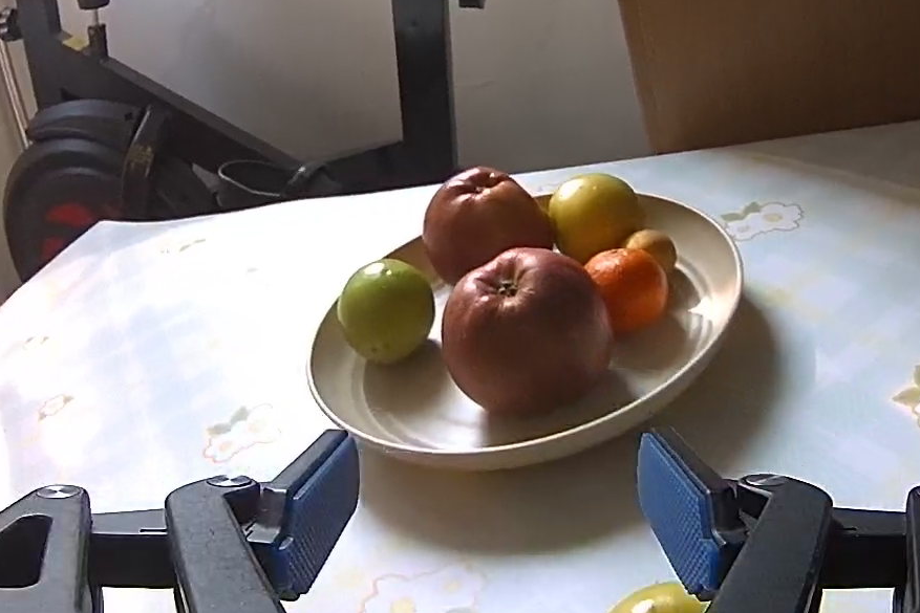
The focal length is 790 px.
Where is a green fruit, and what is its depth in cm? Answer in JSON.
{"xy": [387, 309], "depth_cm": 34.2}
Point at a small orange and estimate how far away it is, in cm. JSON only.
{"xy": [628, 288], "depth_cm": 32.1}
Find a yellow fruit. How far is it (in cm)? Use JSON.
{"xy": [594, 215], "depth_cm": 36.5}
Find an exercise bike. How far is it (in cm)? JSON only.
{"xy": [166, 108], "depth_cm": 97.5}
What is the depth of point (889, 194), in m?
0.383
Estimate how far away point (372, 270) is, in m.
0.351
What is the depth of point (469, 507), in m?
0.278
